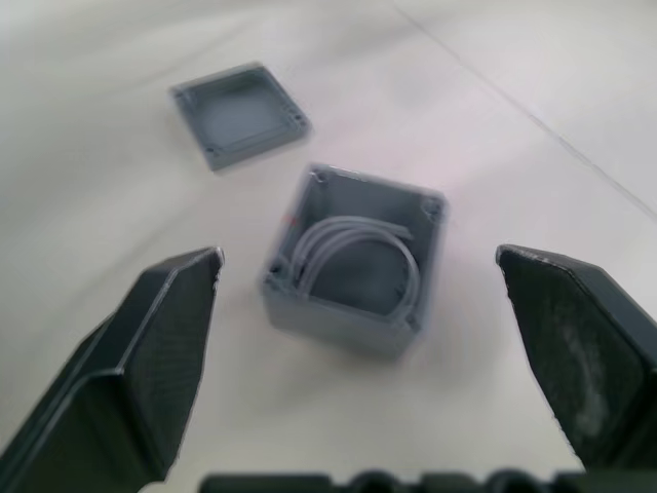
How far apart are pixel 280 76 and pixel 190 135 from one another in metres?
0.091

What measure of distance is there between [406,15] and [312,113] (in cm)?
17.6

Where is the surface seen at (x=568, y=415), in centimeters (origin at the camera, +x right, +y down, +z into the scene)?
(4.4, 3.2, 7.3)

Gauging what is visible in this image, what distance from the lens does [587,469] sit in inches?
2.67

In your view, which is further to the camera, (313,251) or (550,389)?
(313,251)

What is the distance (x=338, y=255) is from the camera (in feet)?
0.672

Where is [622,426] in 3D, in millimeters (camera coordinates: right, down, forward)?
(45, 28, 61)

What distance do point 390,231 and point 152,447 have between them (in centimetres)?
15.3

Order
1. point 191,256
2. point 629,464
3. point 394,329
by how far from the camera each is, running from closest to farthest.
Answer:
point 629,464 < point 191,256 < point 394,329

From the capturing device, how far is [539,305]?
0.083 m

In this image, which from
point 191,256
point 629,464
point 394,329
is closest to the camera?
point 629,464

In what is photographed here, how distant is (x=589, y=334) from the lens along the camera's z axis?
67 millimetres

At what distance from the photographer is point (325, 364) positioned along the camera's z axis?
7.26 inches

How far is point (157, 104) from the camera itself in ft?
0.972

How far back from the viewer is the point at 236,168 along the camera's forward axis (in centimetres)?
26.4

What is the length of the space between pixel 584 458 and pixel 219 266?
0.087 metres

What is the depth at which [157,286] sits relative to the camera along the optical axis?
0.071 metres

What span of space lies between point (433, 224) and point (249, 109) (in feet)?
0.556

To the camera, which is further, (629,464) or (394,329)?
(394,329)

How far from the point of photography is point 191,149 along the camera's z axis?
0.273 m

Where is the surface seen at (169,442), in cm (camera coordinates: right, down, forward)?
(-2.8, 3.5, 6.9)

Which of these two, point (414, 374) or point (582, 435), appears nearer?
point (582, 435)

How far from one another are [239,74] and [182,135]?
6.7 cm
